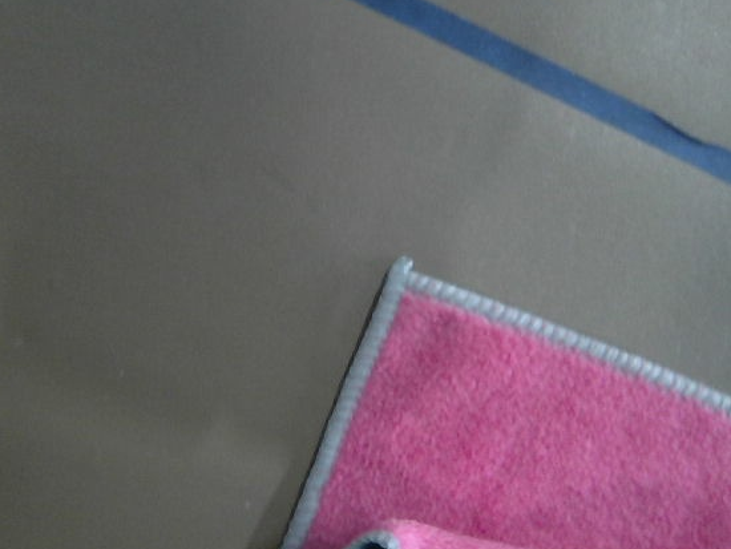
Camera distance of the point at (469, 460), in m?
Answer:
0.191 m
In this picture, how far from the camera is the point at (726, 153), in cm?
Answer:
20.5 cm
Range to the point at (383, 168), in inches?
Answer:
7.5 in
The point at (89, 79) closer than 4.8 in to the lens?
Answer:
no
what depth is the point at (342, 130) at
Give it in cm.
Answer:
19.0 cm
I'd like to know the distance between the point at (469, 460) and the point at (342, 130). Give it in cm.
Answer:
10.9 cm
